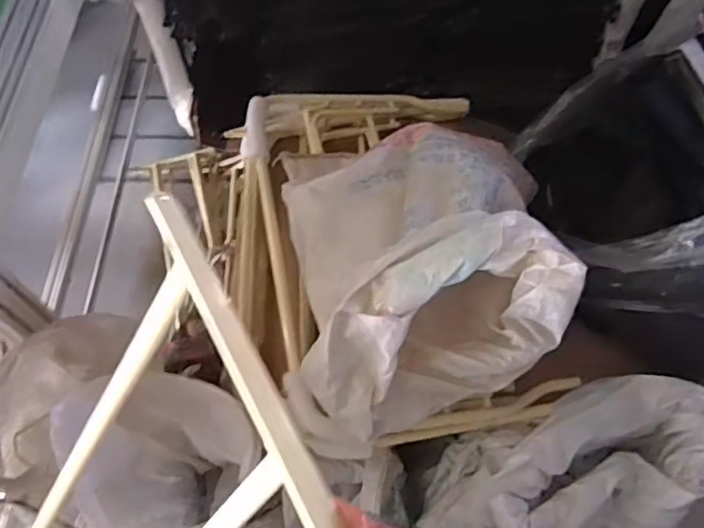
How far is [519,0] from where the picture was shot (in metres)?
1.469

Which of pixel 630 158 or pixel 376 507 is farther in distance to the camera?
pixel 630 158

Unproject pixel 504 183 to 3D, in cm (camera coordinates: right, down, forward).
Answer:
(25.9, -13.8, 105.9)

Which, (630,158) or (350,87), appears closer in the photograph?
(630,158)

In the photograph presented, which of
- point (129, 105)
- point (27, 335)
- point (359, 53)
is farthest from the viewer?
point (129, 105)

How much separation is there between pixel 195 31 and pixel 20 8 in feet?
1.672

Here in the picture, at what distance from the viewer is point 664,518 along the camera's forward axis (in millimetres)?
1077

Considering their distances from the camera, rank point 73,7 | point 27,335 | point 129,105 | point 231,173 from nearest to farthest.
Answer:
point 27,335 → point 73,7 → point 231,173 → point 129,105

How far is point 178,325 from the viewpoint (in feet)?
4.872

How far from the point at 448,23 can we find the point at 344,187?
0.671m

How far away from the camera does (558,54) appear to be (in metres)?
1.591

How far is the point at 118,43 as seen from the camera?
87.22 inches

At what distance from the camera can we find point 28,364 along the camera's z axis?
3.300 ft

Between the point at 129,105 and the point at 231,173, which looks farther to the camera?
the point at 129,105

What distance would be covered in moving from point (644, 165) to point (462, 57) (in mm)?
533

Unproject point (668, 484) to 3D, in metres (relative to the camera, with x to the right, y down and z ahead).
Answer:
(0.538, 0.376, 1.075)

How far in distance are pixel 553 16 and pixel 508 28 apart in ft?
0.355

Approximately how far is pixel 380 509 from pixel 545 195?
802 millimetres

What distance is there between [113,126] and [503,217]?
147.9 cm

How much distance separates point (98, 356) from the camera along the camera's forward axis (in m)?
1.142

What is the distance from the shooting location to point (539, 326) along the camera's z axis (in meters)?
0.977

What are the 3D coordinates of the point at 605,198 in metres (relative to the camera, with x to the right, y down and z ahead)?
(0.538, -0.140, 1.331)

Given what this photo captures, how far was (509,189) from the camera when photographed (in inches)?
42.07
